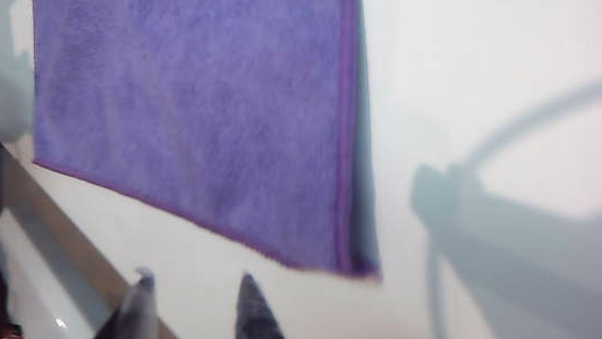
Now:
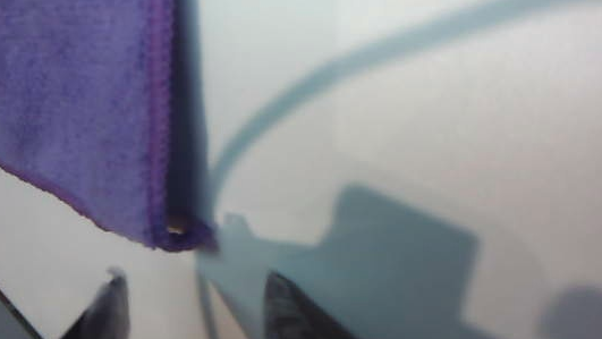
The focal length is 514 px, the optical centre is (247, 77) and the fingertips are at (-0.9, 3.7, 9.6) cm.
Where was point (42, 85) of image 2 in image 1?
[243, 158]
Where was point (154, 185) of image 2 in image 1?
[340, 225]
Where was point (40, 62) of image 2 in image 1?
[243, 141]
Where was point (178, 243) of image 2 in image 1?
[354, 273]
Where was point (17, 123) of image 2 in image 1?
[220, 185]
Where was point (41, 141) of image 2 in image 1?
[235, 200]
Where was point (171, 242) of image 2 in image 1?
[350, 271]
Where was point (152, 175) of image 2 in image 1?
[338, 218]
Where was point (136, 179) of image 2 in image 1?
[325, 222]
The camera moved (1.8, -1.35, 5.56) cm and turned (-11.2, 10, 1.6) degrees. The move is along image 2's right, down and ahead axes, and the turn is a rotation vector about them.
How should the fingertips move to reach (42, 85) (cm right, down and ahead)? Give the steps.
Match in image 1: (243, 158)
Lens distortion: small
With the camera's turn undone = (243, 158) rotated by (11.2, -10, -1.6) degrees = (153, 58)
Parallax in x = 153 - 42 = 111 px
Pixels from centre = 153 - 247 = -94 px
Depth = (focal length * move right - pixels from centre * move ahead) / parallax = (514 * 1.8 - (-94) * 5.56) / 111 = (925.2 - (-522.64)) / 111 = 1447.84 / 111 = 13.0 cm
Right of the camera = (x - centre x) * depth / focal length = (42 - 247) * 13.0 / 514 = -5.2 cm
Down from the camera = (y - centre y) * depth / focal length = (85 - 77) * 13.0 / 514 = 0.2 cm
From the fingertips = (right, down, depth) - fingertips = (-5.2, 0.2, 13.0) - (-0.9, 3.7, 9.6) = (-4.3, -3.5, 3.4) cm
If I closed now, would that point be between the fingertips? no
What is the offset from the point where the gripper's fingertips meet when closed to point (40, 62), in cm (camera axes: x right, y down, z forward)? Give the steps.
Match in image 1: (243, 141)
Lens distortion: small
With the camera's turn undone = (243, 141) rotated by (11.2, -10, -1.6) degrees = (153, 41)
Parallax in x = 153 - 40 = 113 px
Pixels from centre = 153 - 247 = -94 px
Depth = (focal length * move right - pixels from centre * move ahead) / parallax = (514 * 1.8 - (-94) * 5.56) / 113 = (925.2 - (-522.64)) / 113 = 1447.84 / 113 = 12.8 cm
Right of the camera = (x - centre x) * depth / focal length = (40 - 247) * 12.8 / 514 = -5.2 cm
Down from the camera = (y - centre y) * depth / focal length = (62 - 77) * 12.8 / 514 = -0.4 cm
From the fingertips = (right, down, depth) - fingertips = (-5.2, -0.4, 12.8) - (-0.9, 3.7, 9.6) = (-4.3, -4.1, 3.2) cm
If I closed now, would that point be between the fingertips? no
